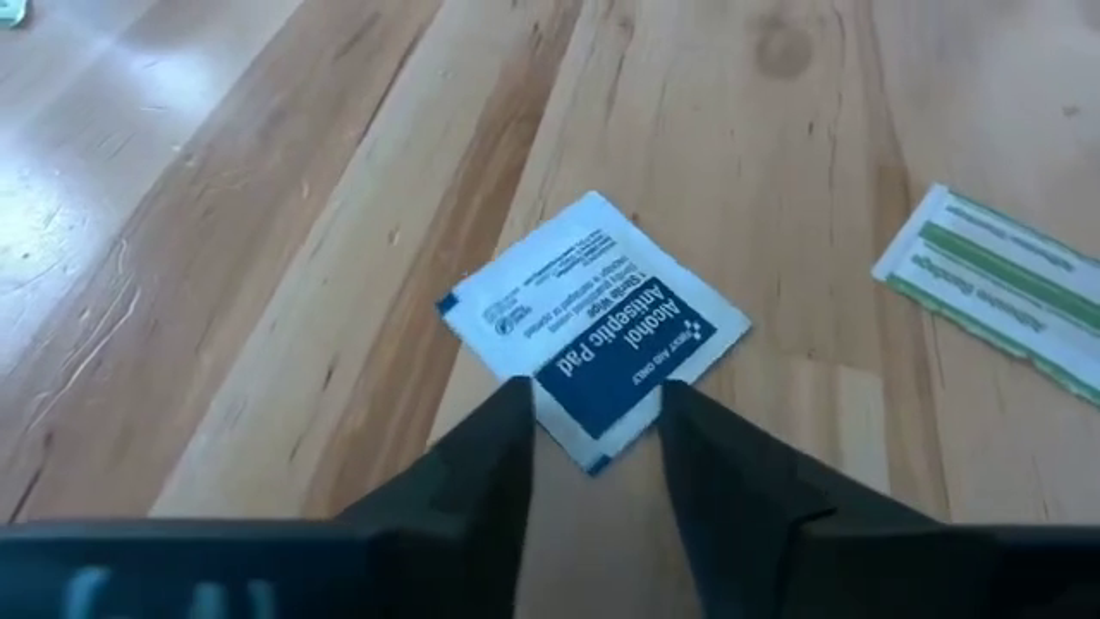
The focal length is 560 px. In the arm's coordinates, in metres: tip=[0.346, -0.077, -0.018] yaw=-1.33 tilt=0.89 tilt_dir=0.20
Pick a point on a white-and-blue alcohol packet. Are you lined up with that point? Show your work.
White-and-blue alcohol packet: pixel (581, 315)
Spot straight below the gripper: (605, 411)
Error right in the image: about -0.007 m
Error up in the image: about 0.011 m
Image right, in the arm's axes = (cos(yaw), sin(yaw)) = (cos(-1.33), sin(-1.33)) = (0.238, -0.971)
Image up, in the arm's axes = (-sin(yaw), cos(yaw)) = (0.971, 0.238)
Move = error right * image right + error up * image up = -0.007 * (0.238, -0.971) + 0.011 * (0.971, 0.238) = (0.009, 0.009) m
Goal = tip + move = (0.346, -0.077) + (0.009, 0.009) = (0.355, -0.068) m
Length of the move = sqrt(0.009^2 + 0.009^2) = 0.013 m
Lined up (within 0.02 m)? 0.013 < 0.02, so yes
